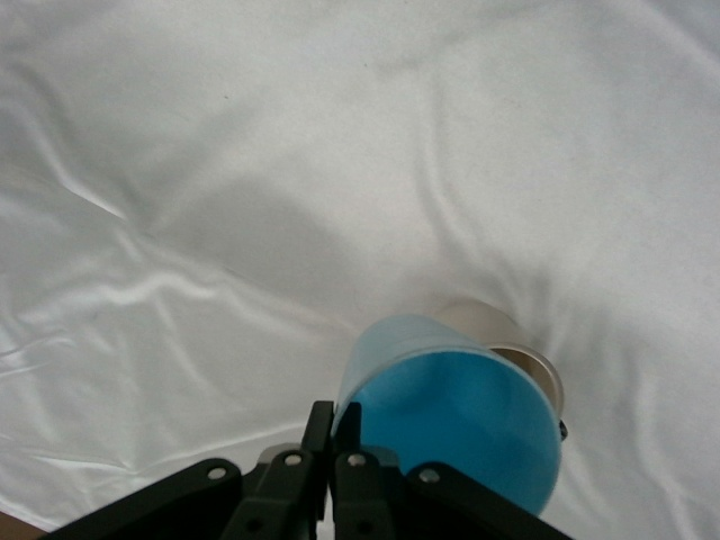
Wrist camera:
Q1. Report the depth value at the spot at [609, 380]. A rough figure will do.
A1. It's 37cm away.

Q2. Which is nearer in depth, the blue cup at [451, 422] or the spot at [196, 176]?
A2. It looks like the blue cup at [451, 422] is nearer.

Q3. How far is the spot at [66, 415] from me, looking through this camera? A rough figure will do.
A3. It's roughly 39cm from the lens.

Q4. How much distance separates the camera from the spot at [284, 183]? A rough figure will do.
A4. Looks like 33cm.

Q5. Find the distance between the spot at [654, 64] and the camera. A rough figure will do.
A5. The spot at [654, 64] sits about 30cm away.

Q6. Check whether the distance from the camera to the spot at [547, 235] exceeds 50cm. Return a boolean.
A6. false

